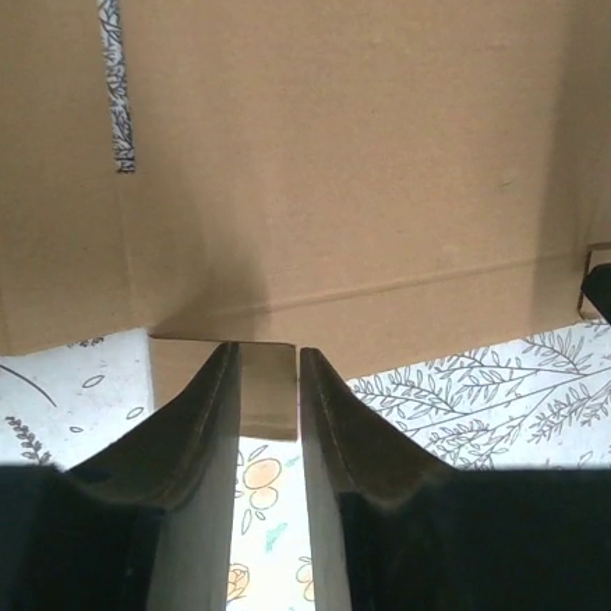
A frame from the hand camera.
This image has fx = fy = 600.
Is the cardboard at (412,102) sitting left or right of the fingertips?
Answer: right
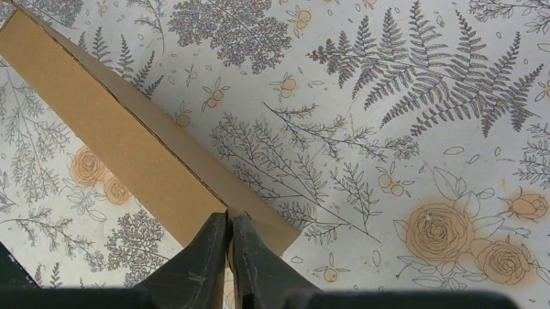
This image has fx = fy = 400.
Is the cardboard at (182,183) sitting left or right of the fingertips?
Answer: left
